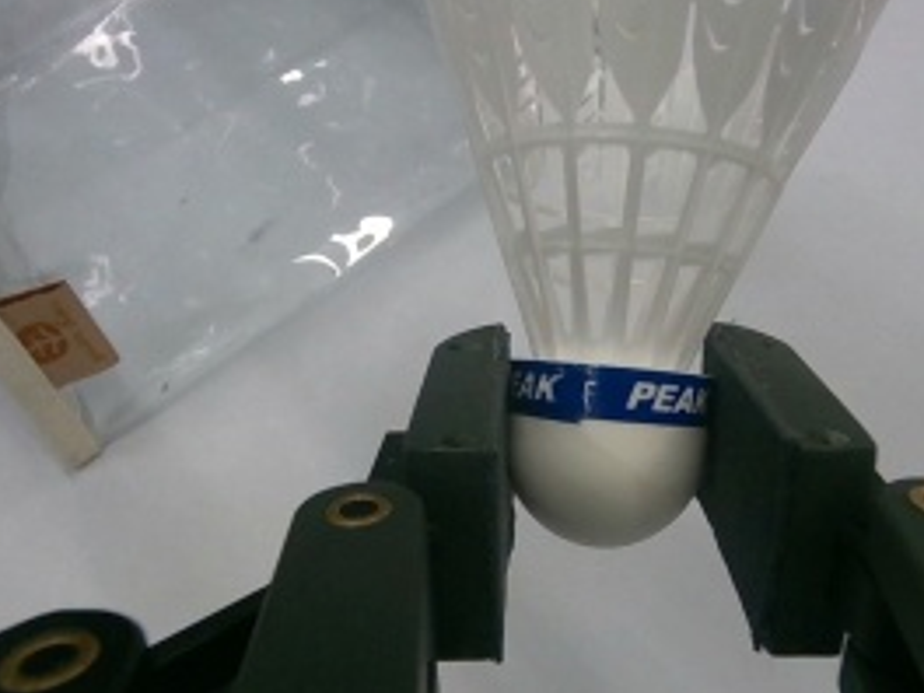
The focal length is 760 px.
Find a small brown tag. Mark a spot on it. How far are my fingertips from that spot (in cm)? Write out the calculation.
Where the fingertips would meet: pixel (611, 464), depth ≈ 11.2 cm
Small brown tag: pixel (43, 313), depth ≈ 18.8 cm
Ahead = object depth - fingertip depth = 18.8 - 11.2 = 7.6 cm
Right of the fingertips ≈ -13.5 cm
Down from the fingertips ≈ -3.2 cm
Distance = √(ahead² + right² + down²) = √(7.6² + (-13.5)² + (-3.2)²) = 15.8 cm
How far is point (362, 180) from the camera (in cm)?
26.8
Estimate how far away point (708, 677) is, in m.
0.18
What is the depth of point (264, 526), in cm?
21.0
